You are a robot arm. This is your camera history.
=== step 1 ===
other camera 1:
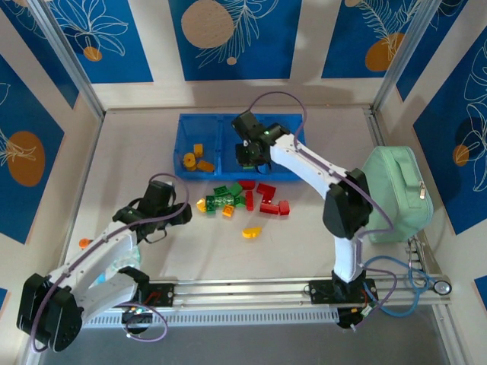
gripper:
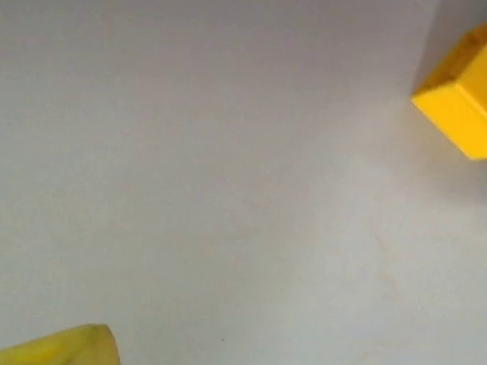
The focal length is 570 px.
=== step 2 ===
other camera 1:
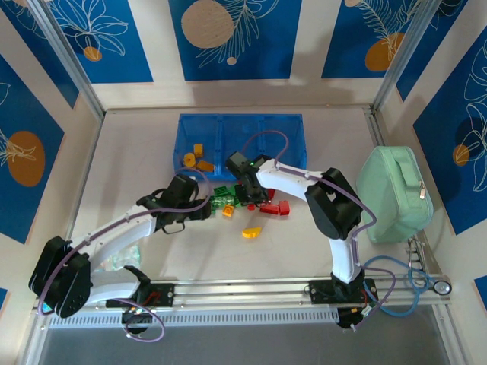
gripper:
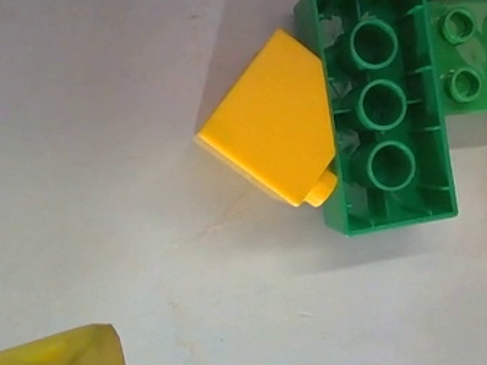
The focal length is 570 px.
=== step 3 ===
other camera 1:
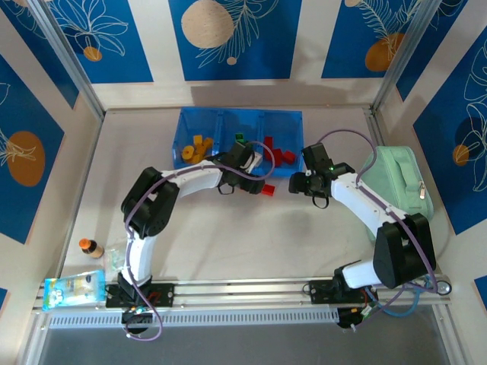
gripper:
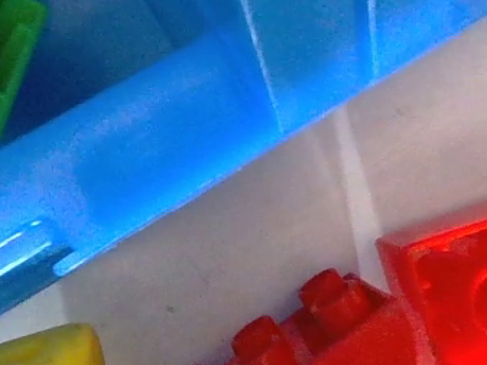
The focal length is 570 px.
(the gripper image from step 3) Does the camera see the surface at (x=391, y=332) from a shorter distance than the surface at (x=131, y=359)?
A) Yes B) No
A
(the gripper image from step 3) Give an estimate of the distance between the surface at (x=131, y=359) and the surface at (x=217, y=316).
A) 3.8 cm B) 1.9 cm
B
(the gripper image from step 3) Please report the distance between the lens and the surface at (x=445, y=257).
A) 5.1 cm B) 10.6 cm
B
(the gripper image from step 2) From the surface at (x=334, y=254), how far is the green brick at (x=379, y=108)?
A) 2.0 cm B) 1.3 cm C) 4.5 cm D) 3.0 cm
C
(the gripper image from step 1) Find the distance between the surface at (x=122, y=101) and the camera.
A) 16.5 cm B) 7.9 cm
A
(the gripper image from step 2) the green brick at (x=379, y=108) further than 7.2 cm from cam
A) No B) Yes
B
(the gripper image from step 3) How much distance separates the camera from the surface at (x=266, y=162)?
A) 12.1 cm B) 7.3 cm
A
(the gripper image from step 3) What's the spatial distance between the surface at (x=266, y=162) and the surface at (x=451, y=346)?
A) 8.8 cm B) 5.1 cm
B
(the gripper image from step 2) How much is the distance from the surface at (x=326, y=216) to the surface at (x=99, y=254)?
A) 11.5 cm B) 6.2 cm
B
